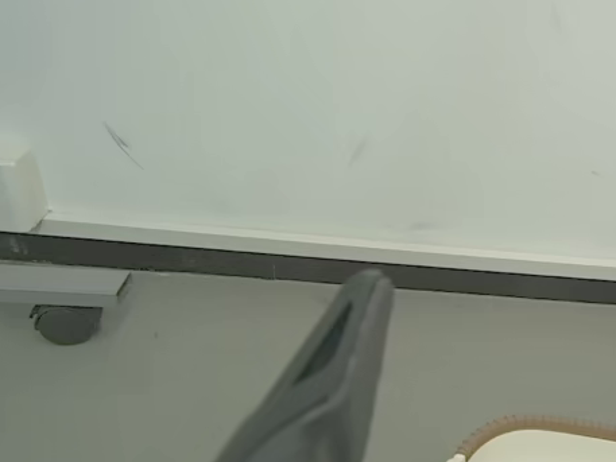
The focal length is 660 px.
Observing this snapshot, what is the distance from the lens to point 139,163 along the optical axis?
0.85 metres

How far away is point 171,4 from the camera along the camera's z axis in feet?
2.41

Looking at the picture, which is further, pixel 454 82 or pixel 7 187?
pixel 7 187

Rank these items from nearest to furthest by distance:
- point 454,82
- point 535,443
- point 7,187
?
point 535,443 → point 454,82 → point 7,187

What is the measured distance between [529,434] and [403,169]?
377 millimetres

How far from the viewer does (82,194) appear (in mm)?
892

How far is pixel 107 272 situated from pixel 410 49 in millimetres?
408

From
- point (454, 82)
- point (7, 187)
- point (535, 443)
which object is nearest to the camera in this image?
point (535, 443)

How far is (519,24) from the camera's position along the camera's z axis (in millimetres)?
657

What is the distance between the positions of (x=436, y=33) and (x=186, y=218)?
38.7 cm

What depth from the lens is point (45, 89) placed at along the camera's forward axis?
82.2 centimetres

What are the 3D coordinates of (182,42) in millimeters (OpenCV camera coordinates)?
(-125, -199, 756)

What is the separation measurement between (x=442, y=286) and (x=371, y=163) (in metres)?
0.20

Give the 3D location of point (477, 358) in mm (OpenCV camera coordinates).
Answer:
(197, 152, 757)

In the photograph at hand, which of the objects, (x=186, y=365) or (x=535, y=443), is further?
(x=186, y=365)

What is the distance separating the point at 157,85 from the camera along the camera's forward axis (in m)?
0.79

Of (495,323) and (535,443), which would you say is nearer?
(535,443)

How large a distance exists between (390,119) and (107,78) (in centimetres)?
30.5

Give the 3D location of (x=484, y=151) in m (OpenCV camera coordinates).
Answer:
(0.201, -0.094, 0.743)

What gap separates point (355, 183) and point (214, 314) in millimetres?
231

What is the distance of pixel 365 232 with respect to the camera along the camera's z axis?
0.84 metres

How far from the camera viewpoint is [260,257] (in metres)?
0.89

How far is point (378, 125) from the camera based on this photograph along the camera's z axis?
75.6cm
